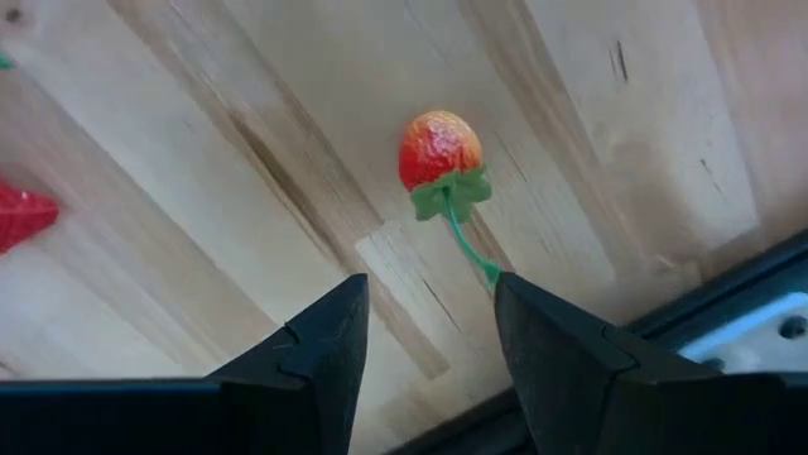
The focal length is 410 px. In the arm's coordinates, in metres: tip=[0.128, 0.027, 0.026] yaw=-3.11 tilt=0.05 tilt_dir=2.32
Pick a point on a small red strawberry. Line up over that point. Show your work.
Small red strawberry: at (29, 210)
Spot straight below the gripper: (427, 234)
Offset right in the picture: about -0.123 m
Offset up in the picture: about 0.016 m
Picture right, in the arm's axes = (cos(yaw), sin(yaw)) = (cos(-3.11), sin(-3.11)) = (-1.000, -0.032)
Picture up, in the arm's axes = (-sin(yaw), cos(yaw)) = (0.032, -1.000)
Move = offset right * picture right + offset up * picture up = -0.123 * (-1.000, -0.032) + 0.016 * (0.032, -1.000) = (0.124, -0.012) m
Target = tip + move = (0.128, 0.027) + (0.124, -0.012) = (0.252, 0.015) m
Length of the move = sqrt(0.124^2 + (-0.012)^2) = 0.125 m
Lined up before moving (within 0.02 m)? 0.125 >= 0.02, so no
